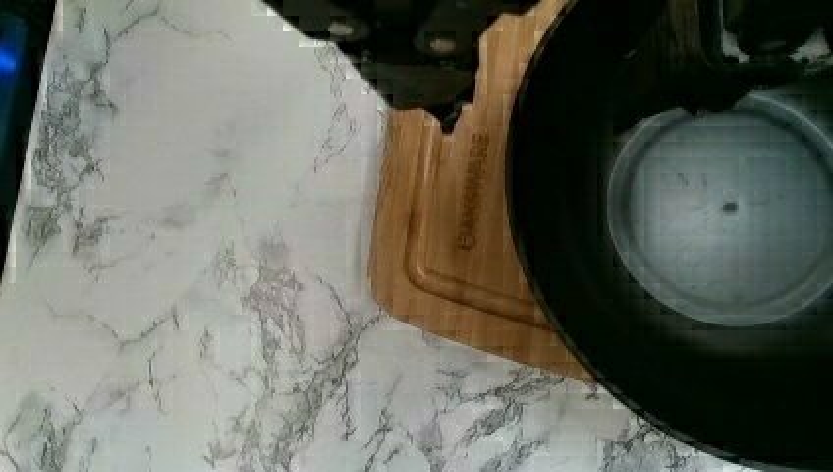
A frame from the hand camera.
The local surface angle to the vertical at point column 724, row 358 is 48 deg.
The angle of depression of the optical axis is 78 deg.
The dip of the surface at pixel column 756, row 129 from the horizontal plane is 1 deg.
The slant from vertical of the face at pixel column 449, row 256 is 88 deg.
